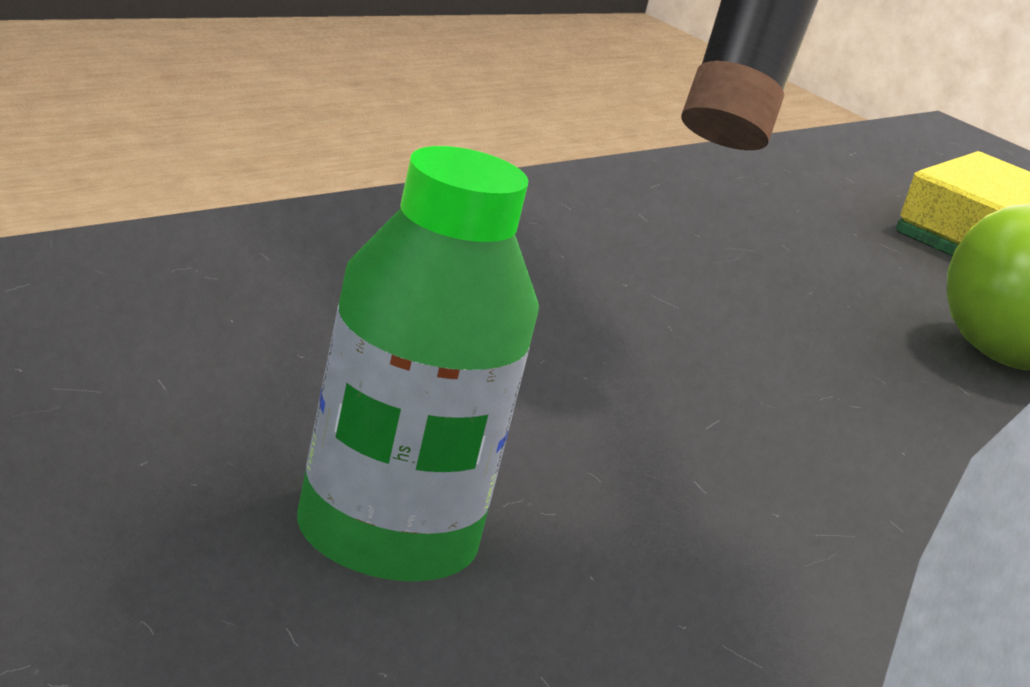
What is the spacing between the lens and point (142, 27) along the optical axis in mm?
3193

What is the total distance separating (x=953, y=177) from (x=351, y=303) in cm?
44.2

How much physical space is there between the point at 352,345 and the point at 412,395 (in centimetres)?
2.0

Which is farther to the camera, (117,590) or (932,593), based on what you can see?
(117,590)

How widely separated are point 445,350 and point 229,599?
82 mm

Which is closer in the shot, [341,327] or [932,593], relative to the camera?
[932,593]

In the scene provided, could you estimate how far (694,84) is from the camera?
0.570 m

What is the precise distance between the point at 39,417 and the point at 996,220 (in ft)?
1.228

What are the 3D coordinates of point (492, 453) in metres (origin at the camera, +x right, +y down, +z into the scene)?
(-0.006, 0.029, 0.453)

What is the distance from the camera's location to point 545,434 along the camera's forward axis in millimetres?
549

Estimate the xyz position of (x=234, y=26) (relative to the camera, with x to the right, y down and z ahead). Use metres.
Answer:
(-0.536, -0.607, 3.331)

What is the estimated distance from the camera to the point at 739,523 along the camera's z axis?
52.5 cm

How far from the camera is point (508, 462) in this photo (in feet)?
1.729

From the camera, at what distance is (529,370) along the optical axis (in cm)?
58.7

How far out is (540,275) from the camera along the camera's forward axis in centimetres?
66.5

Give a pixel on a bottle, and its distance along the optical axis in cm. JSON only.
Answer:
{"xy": [422, 374], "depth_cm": 43.0}

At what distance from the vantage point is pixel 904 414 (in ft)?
2.047

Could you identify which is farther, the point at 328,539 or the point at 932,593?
the point at 328,539
